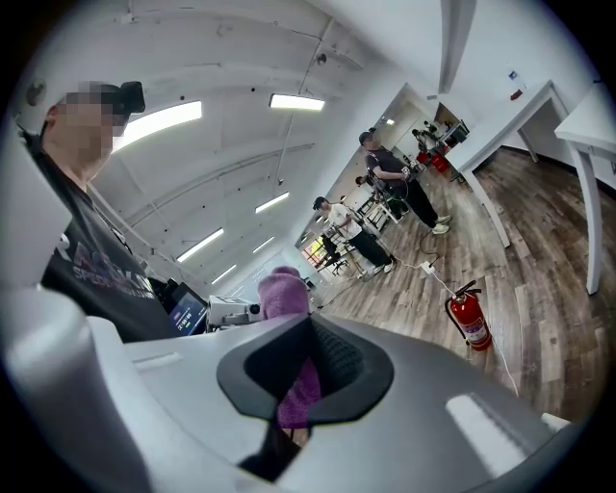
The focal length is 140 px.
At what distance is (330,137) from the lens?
3.384m

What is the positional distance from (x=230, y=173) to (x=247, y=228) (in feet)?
9.916

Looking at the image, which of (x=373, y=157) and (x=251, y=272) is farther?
(x=251, y=272)

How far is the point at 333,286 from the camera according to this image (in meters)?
3.526

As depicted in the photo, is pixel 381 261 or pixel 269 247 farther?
pixel 269 247

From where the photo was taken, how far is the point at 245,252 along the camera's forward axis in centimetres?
589.7

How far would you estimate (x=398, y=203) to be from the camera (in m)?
3.379

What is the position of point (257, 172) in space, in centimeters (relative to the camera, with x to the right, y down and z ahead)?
(-142.9, -186.2, 347.8)

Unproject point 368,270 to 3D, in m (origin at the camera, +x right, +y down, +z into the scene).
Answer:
(1.082, 0.511, 2.671)

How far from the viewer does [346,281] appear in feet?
10.153

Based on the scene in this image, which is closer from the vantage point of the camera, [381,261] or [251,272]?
[381,261]

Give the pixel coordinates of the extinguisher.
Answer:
(469,321)

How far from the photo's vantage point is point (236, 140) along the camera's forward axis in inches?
82.30

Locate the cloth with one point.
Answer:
[302, 393]

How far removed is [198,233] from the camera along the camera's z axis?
3.394m

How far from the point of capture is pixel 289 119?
250.3 centimetres

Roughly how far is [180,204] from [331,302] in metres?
3.663

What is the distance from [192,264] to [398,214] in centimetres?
658.7

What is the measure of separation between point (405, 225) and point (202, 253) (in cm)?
599.6
